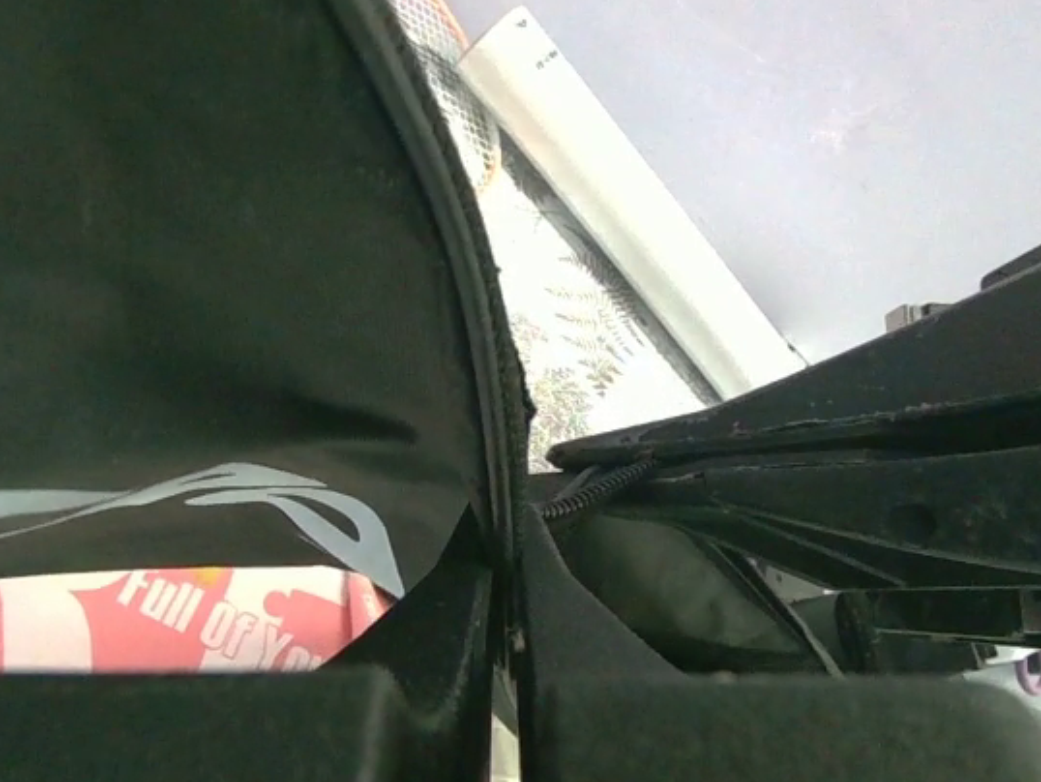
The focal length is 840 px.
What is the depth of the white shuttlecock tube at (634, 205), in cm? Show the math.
Actual span ≈ 6.1 cm
Endpoints: (595, 236), (662, 184)
Apparent span = √((662 − 595)² + (236 − 184)²) = 85 px
Depth = focal length × actual span / apparent span = 840 × 6.1 / 85 = 60.3 cm
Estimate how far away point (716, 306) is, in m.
0.625
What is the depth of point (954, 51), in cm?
57.9
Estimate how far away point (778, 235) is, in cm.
71.5
